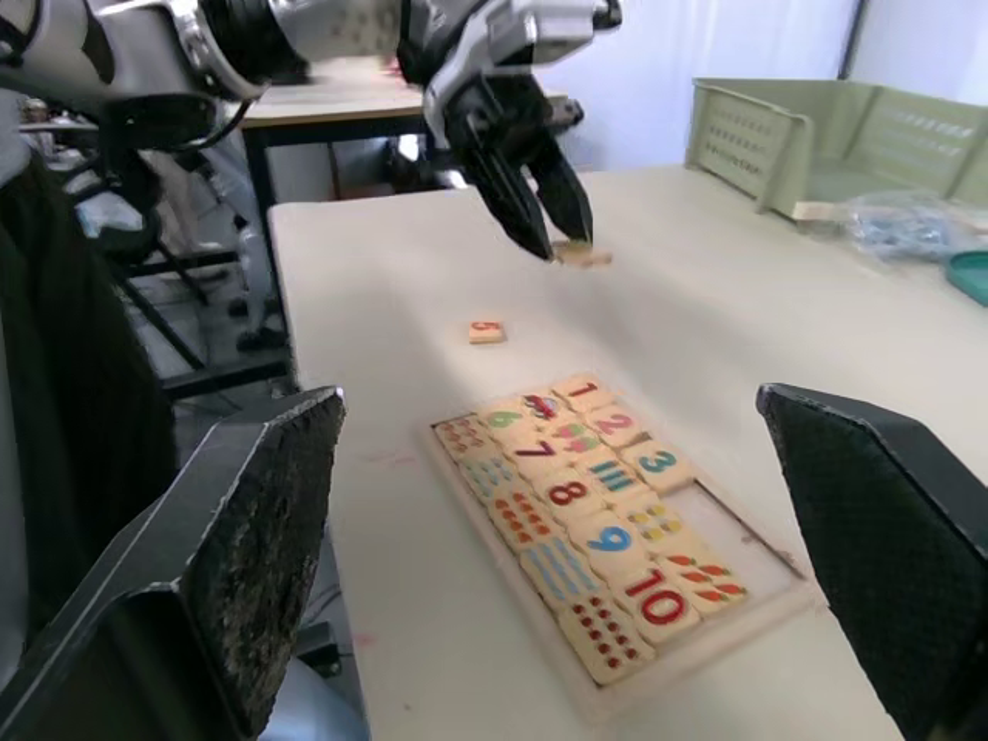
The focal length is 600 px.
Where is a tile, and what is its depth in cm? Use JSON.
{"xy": [598, 629], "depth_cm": 25.0}
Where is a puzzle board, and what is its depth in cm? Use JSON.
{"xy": [639, 575], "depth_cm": 27.1}
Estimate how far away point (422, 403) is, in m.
0.394
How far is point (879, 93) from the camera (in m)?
0.800
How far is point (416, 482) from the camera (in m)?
0.333
